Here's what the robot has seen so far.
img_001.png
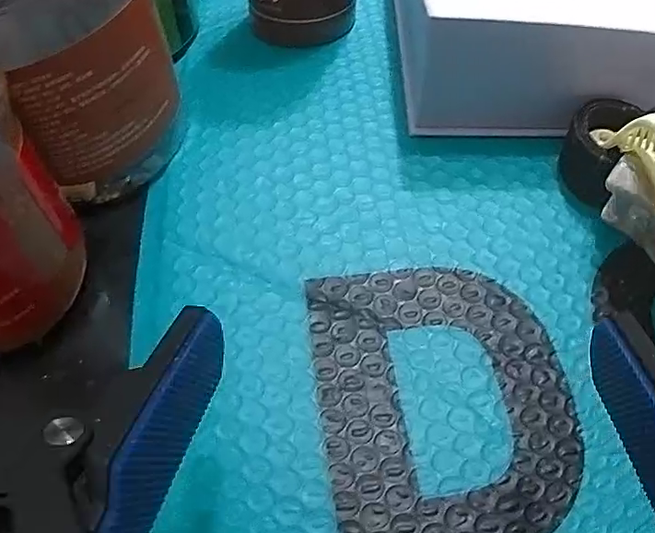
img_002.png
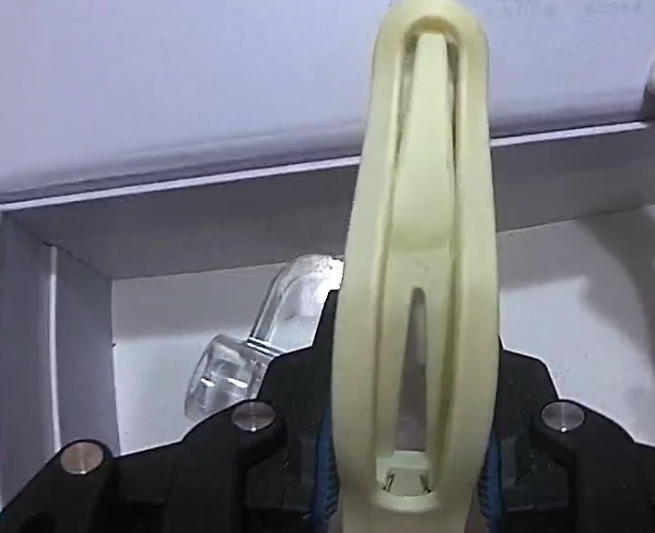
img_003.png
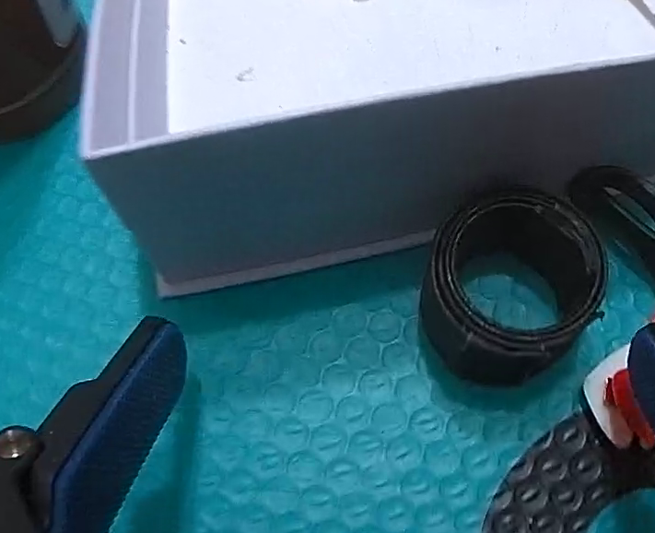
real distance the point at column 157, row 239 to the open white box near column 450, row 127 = 6.8 cm
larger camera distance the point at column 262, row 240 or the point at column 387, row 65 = the point at column 387, row 65
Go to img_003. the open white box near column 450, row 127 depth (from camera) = 10.7 cm
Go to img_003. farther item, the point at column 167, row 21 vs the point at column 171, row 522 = the point at column 167, row 21
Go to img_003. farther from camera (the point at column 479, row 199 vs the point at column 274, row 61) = the point at column 274, row 61
